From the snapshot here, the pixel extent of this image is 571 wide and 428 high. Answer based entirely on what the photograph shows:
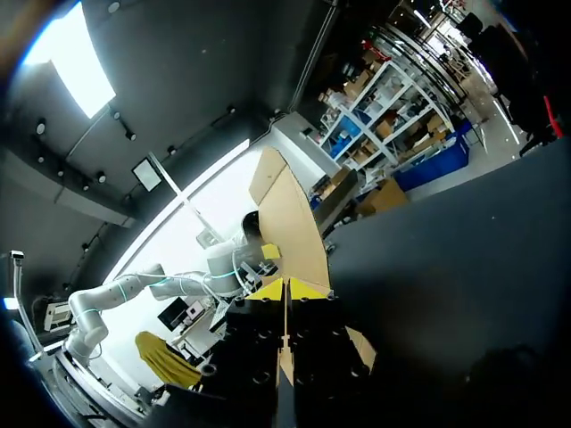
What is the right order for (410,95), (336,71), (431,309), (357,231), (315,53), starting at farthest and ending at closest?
(336,71) > (315,53) > (410,95) > (357,231) > (431,309)

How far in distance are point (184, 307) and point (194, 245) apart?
114.6 cm

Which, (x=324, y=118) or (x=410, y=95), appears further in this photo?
(x=324, y=118)

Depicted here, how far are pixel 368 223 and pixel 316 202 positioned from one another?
5.984 feet

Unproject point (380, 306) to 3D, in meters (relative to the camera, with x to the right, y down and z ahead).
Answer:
(0.161, 0.159, 0.268)

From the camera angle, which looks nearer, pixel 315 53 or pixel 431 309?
pixel 431 309

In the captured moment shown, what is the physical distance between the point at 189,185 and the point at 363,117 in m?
3.11

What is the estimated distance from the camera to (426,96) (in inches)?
53.93

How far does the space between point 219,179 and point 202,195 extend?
0.46 m

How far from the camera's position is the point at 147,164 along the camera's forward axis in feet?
4.26

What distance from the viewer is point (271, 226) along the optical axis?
0.32 metres

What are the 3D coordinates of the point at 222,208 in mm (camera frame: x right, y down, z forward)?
(-1207, -111, 3370)

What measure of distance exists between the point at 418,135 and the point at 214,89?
336.8 cm

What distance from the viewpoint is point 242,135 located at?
3.58m

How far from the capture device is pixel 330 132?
307.5 centimetres

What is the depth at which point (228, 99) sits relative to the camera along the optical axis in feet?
9.86

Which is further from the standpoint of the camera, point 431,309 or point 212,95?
point 212,95

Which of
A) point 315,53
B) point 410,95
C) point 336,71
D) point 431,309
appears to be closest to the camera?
point 431,309

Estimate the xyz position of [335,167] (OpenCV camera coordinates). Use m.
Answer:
(0.972, -0.959, 3.678)

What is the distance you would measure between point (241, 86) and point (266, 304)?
3.84 meters

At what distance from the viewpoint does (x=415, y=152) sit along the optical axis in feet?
6.56

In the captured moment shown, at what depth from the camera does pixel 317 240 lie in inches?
7.31

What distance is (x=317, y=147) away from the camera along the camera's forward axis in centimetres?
371.4
